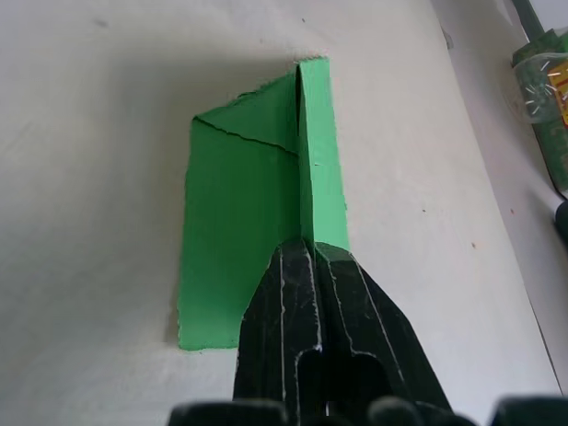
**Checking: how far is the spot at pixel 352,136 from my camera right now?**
176 millimeters

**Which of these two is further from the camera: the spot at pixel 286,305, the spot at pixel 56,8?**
the spot at pixel 56,8

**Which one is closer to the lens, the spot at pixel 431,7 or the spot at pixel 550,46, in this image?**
the spot at pixel 431,7

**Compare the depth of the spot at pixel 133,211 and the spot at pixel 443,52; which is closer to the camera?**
the spot at pixel 133,211

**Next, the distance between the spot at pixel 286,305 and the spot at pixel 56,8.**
114 millimeters

